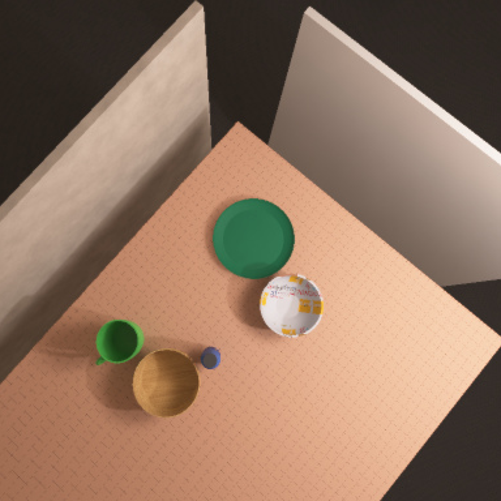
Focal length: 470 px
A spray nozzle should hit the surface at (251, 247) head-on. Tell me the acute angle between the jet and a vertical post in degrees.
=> about 0 degrees
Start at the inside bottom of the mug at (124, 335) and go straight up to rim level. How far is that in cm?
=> about 11 cm
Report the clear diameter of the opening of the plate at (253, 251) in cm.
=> about 20 cm
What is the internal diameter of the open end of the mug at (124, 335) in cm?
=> about 9 cm
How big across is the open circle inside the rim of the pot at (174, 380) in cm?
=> about 15 cm
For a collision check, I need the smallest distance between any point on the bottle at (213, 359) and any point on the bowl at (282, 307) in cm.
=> about 13 cm
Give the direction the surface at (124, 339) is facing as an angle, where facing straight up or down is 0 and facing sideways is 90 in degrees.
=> about 0 degrees
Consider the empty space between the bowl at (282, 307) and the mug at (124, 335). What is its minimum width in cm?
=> about 28 cm
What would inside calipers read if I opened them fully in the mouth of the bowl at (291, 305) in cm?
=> about 14 cm
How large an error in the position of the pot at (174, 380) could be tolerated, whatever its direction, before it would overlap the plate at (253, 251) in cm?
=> about 22 cm
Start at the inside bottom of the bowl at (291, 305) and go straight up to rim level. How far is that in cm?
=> about 6 cm
